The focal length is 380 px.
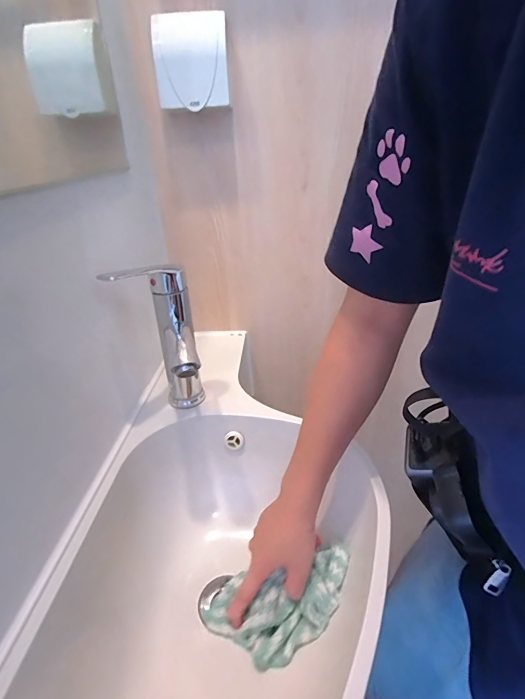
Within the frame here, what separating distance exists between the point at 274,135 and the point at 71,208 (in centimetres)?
34.5

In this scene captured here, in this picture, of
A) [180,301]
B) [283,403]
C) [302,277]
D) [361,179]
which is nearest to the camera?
[361,179]

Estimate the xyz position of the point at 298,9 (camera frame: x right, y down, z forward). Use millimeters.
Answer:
(48, -451, 501)

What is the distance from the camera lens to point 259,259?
65.3 centimetres

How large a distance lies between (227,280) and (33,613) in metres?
0.515

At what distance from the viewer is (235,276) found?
0.668 metres

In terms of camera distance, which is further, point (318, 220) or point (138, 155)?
point (318, 220)

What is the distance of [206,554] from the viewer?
1.508 ft

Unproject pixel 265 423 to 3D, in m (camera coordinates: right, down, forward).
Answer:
(0.004, 0.098, 0.500)

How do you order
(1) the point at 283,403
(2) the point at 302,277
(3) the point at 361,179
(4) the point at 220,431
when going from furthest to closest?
1. (1) the point at 283,403
2. (2) the point at 302,277
3. (4) the point at 220,431
4. (3) the point at 361,179

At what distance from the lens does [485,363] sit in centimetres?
19.8

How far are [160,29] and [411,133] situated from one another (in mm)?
459

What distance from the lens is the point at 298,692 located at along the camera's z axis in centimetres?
34.0

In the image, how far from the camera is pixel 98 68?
49.5cm

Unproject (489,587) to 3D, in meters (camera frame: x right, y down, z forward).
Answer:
(0.181, 0.189, 0.300)

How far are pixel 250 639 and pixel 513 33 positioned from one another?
0.489 m

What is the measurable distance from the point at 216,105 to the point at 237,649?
66.2 cm

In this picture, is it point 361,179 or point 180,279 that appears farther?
point 180,279

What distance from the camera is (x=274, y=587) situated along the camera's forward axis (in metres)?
0.399

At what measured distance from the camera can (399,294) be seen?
29.1 cm

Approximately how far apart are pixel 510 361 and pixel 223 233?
0.533 metres

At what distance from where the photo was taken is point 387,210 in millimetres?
255

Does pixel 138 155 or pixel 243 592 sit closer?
pixel 243 592
